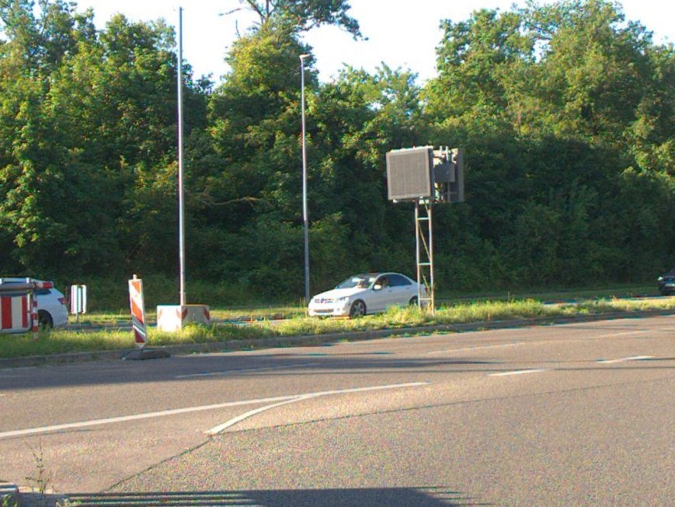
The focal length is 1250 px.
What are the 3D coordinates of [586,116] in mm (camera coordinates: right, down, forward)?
(15486, -8138, 78431)

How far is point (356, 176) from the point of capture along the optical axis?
60.8 metres

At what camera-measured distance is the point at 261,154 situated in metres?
58.7

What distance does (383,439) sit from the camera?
10.9 meters

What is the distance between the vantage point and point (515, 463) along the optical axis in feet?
31.7

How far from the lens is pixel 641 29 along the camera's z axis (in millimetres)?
75683

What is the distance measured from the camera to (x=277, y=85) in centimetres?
6280

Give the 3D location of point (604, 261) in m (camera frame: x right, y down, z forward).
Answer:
(14.87, 0.44, 70.34)

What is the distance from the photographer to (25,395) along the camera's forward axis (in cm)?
1531

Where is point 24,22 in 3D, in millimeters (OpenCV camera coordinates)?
(-19766, -13901, 78772)

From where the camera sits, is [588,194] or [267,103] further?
[588,194]

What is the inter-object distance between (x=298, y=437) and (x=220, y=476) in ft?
6.92

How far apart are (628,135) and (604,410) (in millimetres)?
61693

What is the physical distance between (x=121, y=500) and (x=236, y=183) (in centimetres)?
5100

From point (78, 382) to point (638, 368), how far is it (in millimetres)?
7900

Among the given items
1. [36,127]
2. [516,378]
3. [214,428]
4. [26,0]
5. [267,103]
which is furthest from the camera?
[26,0]

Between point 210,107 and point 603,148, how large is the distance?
2350cm

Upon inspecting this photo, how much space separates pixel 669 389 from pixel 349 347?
8.53 m

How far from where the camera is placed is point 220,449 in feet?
33.6

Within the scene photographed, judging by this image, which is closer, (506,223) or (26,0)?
(506,223)

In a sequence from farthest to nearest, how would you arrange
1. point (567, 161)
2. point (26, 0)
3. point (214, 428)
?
point (26, 0) → point (567, 161) → point (214, 428)

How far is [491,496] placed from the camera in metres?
8.31

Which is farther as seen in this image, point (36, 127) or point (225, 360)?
point (36, 127)
